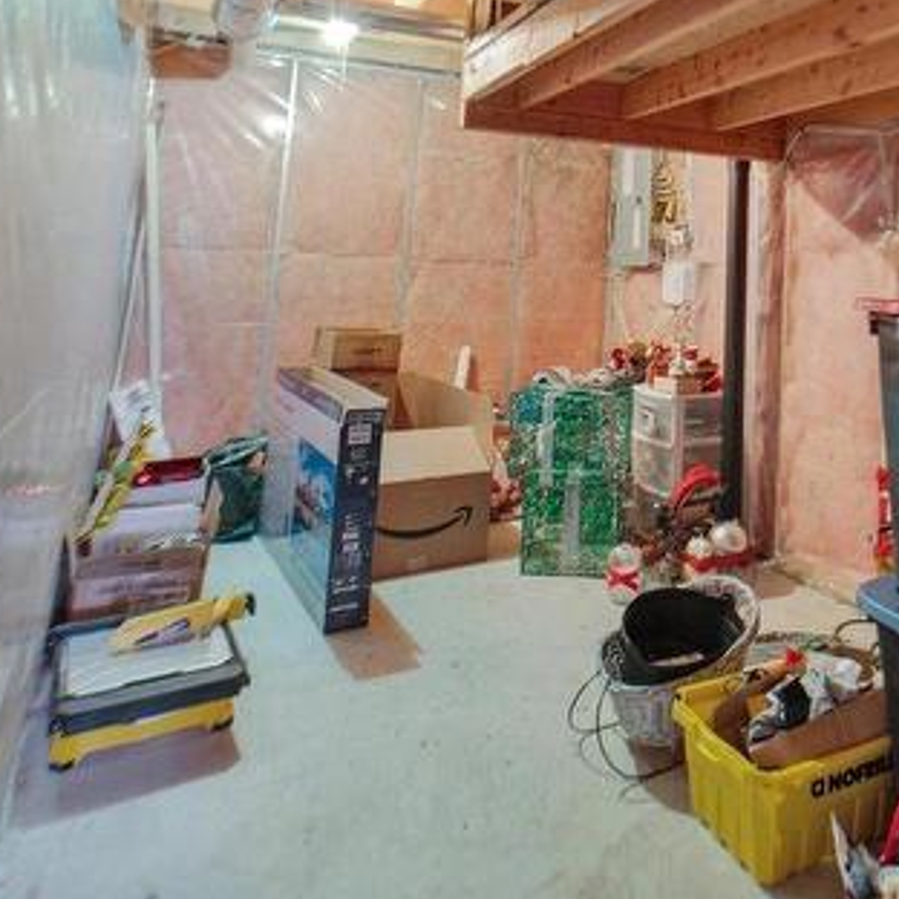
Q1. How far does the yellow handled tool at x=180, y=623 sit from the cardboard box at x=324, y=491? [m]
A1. 0.58 m

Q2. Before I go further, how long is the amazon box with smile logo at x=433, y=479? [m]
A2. 0.62 m

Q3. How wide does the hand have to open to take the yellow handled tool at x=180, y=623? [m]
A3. 0.08 m

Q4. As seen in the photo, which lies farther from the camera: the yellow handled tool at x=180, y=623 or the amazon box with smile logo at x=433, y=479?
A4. the amazon box with smile logo

